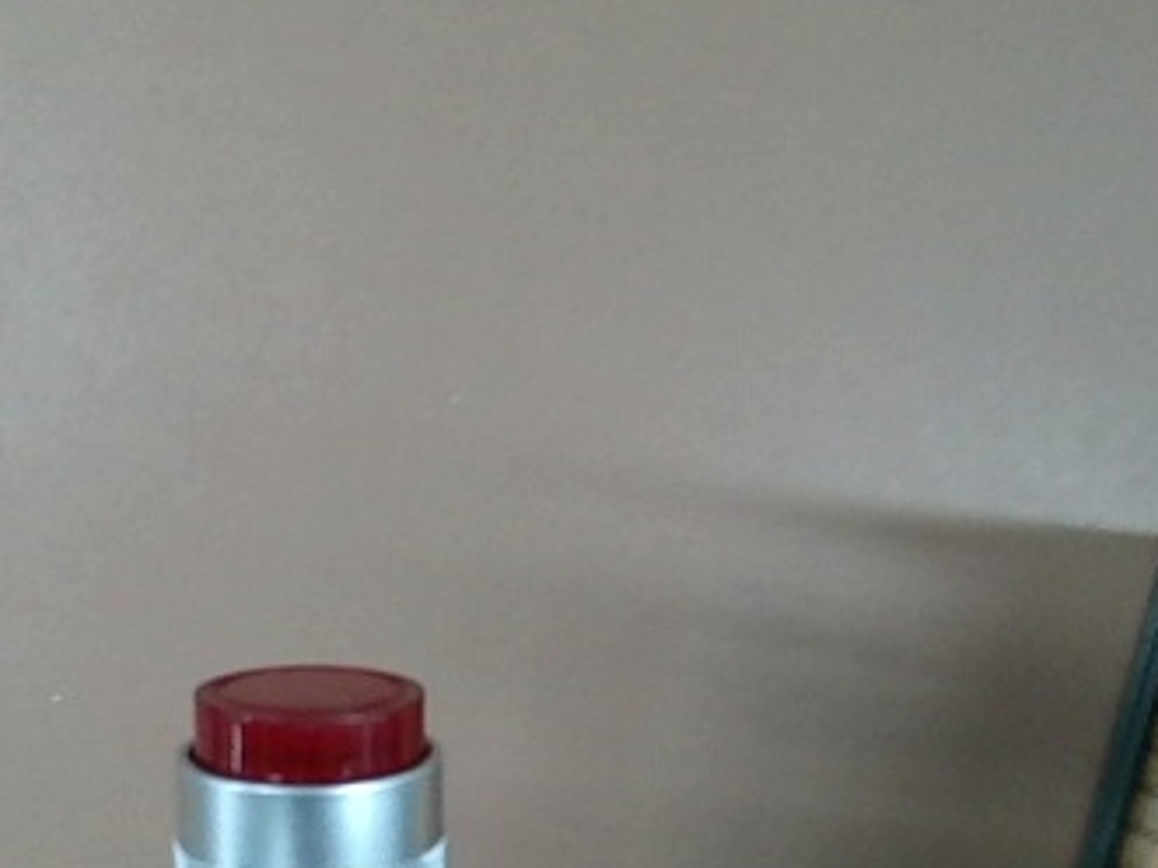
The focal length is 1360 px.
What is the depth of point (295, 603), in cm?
40.6
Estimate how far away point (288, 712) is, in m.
0.130
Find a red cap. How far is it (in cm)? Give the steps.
Location: (302, 726)
Opposite edges: (197, 724), (421, 724)
Span in the image = 421 - 197 = 224 px
Physical span ~ 2.2 cm
Depth = focal length * physical span / span in the image = 1360 * 2.2 / 224 = 13.4 cm
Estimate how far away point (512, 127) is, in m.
0.394
